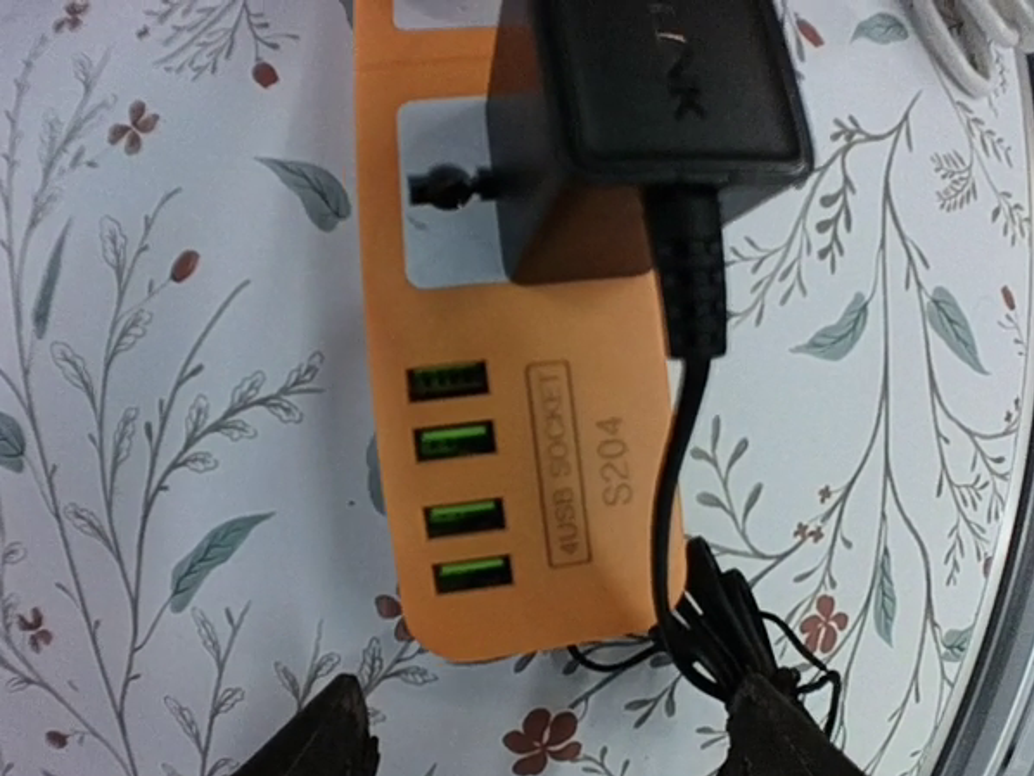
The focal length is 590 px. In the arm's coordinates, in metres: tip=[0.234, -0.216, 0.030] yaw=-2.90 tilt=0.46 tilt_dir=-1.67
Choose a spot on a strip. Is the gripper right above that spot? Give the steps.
Strip: pixel (521, 434)
Spot straight below the gripper: (527, 643)
Error right in the image ≈ -0.006 m
Error up in the image ≈ 0.049 m
Image right, in the arm's axes = (cos(yaw), sin(yaw)) = (cos(-2.90), sin(-2.90)) = (-0.971, -0.239)
Image up, in the arm's axes = (-sin(yaw), cos(yaw)) = (0.239, -0.971)
Move = error right × image right + error up × image up = -0.006 × (-0.971, -0.239) + 0.049 × (0.239, -0.971) = (0.018, -0.046) m
Goal = tip + move = (0.234, -0.216) + (0.018, -0.046) = (0.252, -0.262) m
Distance to move = √(0.018² + (-0.046)²) = 0.049 m
Lined up (within 0.02 m)? 0.049 ≥ 0.02, so no
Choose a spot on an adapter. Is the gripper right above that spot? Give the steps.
Adapter: pixel (644, 89)
Spot straight below the gripper: (527, 643)
Error right in the image ≈ 0.000 m
Error up in the image ≈ 0.080 m
Image right, in the arm's axes = (cos(yaw), sin(yaw)) = (cos(-2.90), sin(-2.90)) = (-0.971, -0.239)
Image up, in the arm's axes = (-sin(yaw), cos(yaw)) = (0.239, -0.971)
Move = error right × image right + error up × image up = 0.000 × (-0.971, -0.239) + 0.080 × (0.239, -0.971) = (0.019, -0.078) m
Goal = tip + move = (0.234, -0.216) + (0.019, -0.078) = (0.253, -0.294) m
Distance to move = √(0.019² + (-0.078)²) = 0.080 m
Lined up (within 0.02 m)? 0.080 ≥ 0.02, so no
